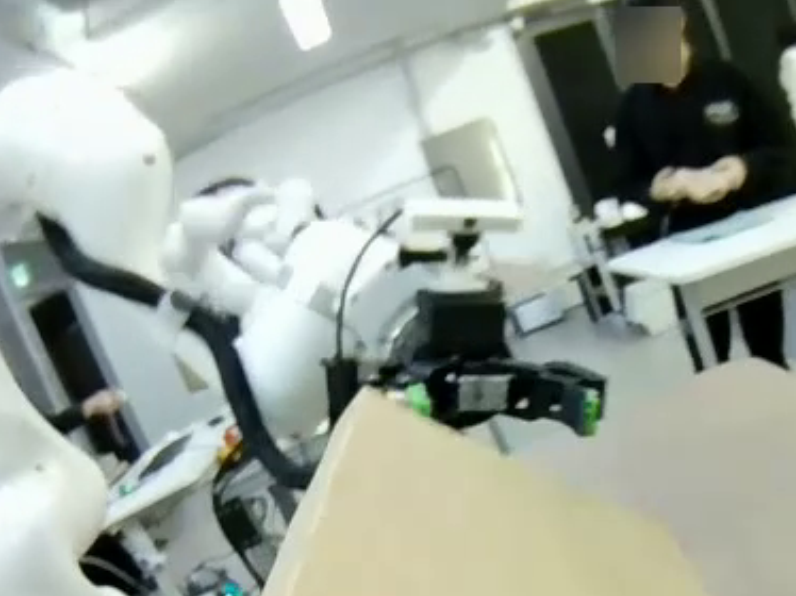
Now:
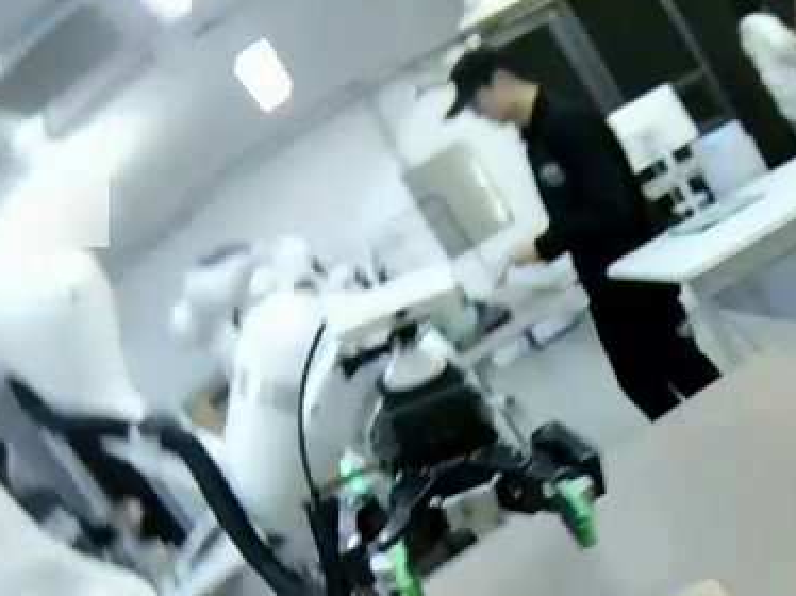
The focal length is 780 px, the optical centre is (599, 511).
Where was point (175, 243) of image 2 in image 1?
[187, 165]
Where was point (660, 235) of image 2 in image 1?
[663, 240]
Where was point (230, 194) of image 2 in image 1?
[250, 126]
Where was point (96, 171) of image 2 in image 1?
[126, 75]
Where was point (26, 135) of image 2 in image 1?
[63, 28]
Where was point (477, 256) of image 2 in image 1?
hidden
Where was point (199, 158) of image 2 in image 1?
[227, 83]
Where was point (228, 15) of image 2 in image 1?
out of view
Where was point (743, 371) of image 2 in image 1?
[724, 366]
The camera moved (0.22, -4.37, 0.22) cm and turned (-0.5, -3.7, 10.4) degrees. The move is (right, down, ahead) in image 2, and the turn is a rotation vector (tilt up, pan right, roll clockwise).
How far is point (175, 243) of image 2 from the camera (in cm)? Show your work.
In image 1: (187, 165)
Lens distortion: too large to triangulate
Depth ~ 457.0 cm
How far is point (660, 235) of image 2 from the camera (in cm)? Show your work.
In image 1: (663, 240)
Lens distortion: too large to triangulate
Depth ~ 197.8 cm
